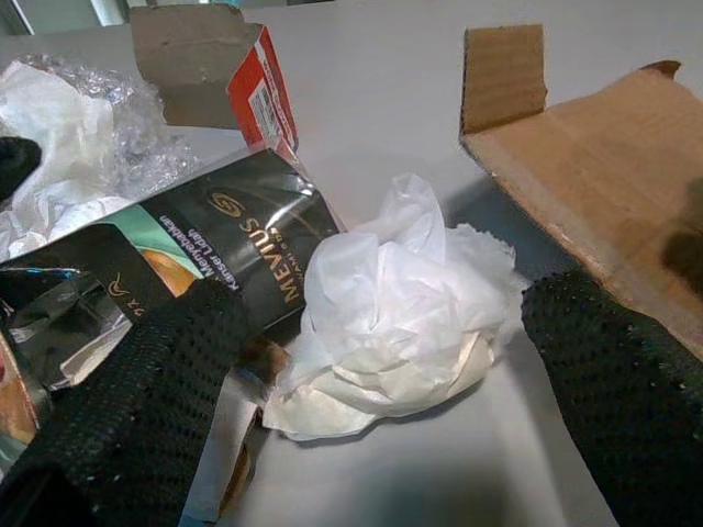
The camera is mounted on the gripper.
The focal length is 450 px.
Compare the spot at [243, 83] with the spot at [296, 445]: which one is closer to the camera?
the spot at [296, 445]
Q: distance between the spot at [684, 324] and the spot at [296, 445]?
10 cm
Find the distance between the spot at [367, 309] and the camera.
10 cm
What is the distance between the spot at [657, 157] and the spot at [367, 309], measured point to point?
13 cm
